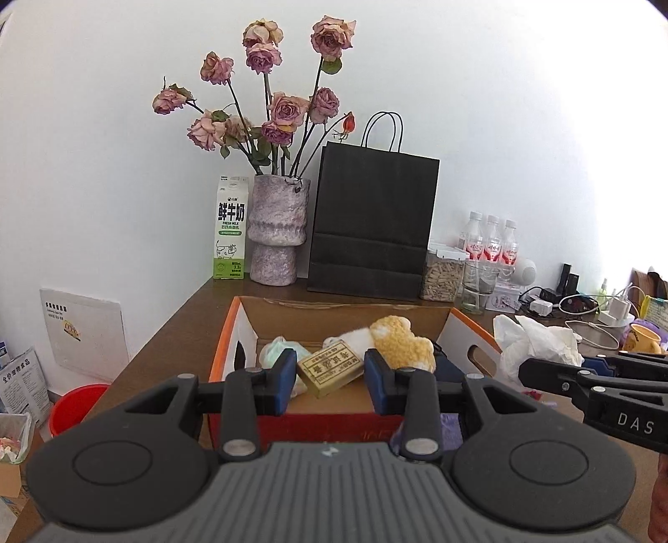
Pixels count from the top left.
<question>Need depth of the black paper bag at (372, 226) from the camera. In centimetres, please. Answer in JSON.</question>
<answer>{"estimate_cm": 66.3}</answer>
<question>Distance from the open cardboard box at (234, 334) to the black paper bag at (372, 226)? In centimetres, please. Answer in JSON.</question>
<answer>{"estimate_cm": 42.6}</answer>
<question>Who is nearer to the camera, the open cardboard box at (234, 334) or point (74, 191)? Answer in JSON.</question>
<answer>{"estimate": "open cardboard box at (234, 334)"}</answer>
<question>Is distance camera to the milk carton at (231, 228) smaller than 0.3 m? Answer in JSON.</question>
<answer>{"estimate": false}</answer>
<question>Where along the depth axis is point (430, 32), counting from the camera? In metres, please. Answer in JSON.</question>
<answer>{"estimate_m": 0.624}</answer>
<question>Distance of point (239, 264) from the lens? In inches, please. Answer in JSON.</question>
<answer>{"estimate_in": 27.2}</answer>
